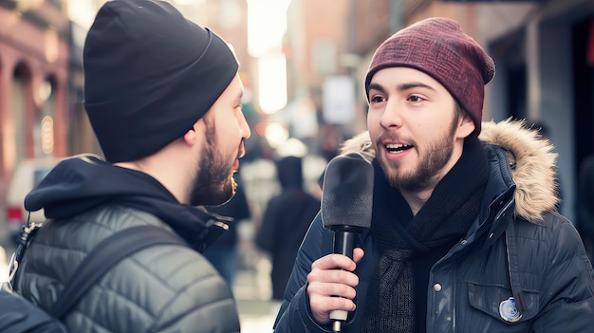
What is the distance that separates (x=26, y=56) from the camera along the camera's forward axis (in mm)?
23000

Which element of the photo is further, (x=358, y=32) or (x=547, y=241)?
(x=358, y=32)

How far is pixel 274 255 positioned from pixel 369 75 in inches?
176

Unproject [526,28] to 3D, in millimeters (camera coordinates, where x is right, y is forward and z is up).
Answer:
(3184, 11516, 1912)

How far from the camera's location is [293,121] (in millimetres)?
50250

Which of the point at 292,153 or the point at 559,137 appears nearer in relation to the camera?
the point at 292,153

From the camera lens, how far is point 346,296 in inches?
99.0

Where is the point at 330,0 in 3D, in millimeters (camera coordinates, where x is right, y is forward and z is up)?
(3231, 79500, 15927)

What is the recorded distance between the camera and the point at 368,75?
3092 mm

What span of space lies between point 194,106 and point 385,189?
1128mm

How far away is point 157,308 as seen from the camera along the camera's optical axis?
1.88 metres

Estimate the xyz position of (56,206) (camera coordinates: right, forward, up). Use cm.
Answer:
(-60, 207, -10)

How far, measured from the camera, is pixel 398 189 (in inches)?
120

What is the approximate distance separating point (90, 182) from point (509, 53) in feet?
39.0

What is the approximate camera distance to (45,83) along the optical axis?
26094 mm

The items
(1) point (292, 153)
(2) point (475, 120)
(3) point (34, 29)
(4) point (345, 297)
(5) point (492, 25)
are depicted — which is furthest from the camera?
(3) point (34, 29)

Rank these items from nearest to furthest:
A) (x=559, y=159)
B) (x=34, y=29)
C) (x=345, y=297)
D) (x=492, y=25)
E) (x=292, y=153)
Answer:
(x=345, y=297) → (x=292, y=153) → (x=559, y=159) → (x=492, y=25) → (x=34, y=29)

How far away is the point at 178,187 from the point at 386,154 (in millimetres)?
995

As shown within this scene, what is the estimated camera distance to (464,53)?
3.01m

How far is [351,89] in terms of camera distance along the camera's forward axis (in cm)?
3116

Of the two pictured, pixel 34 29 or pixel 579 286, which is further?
pixel 34 29

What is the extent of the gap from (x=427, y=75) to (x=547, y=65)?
8.59m

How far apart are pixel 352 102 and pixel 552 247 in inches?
1149
